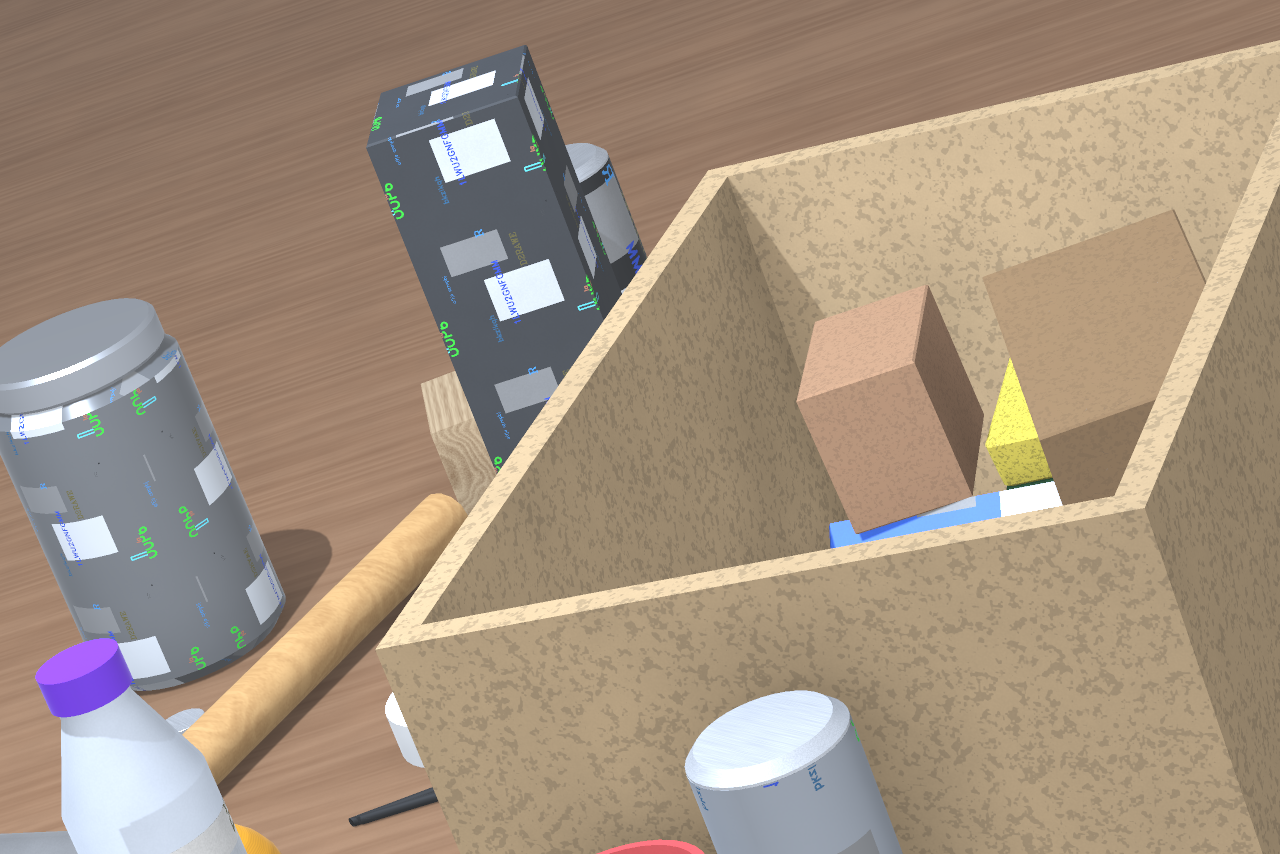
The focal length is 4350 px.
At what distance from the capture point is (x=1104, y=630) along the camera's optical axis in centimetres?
130.1

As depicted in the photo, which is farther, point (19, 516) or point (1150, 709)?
point (19, 516)

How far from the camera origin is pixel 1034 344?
1.557 metres

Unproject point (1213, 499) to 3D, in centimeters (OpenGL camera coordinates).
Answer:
(17.7, -2.2, -134.2)

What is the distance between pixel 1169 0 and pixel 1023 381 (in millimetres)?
753

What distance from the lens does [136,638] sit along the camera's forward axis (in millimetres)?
1864

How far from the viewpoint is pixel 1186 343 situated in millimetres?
1380

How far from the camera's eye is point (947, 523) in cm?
161.3

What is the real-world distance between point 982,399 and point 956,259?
6.0cm

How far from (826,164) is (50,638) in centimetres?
49.9

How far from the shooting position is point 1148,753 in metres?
1.317

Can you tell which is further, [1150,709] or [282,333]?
[282,333]

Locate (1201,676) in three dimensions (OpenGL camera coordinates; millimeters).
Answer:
(168, -75, -1299)

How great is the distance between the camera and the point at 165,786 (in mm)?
1471

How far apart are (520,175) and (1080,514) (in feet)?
1.712

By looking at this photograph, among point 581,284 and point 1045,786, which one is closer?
point 1045,786

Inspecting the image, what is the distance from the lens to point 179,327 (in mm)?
2334
